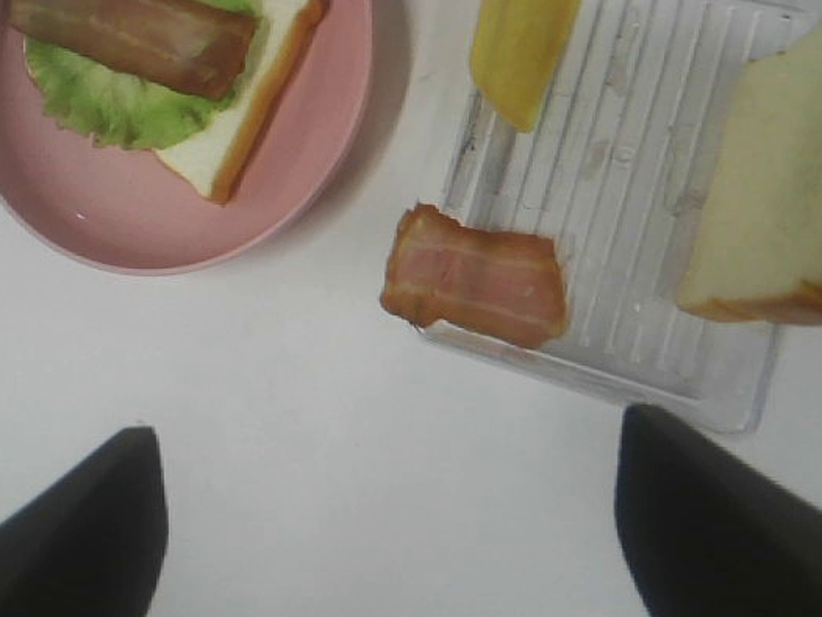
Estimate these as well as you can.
Input: Is the pink plate at (107, 206) at a distance of at most 500 mm from the gripper's fingertips, in a straight line?
Options: No | Yes
Output: Yes
Input: Compared to the bacon strip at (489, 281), does the slice lie to the left or the right in this wrist-camera image?
Options: right | left
Output: right
Input: Relative to the camera, is the slice closer or farther than the pink plate at (107, 206)?
Options: farther | closer
Output: closer
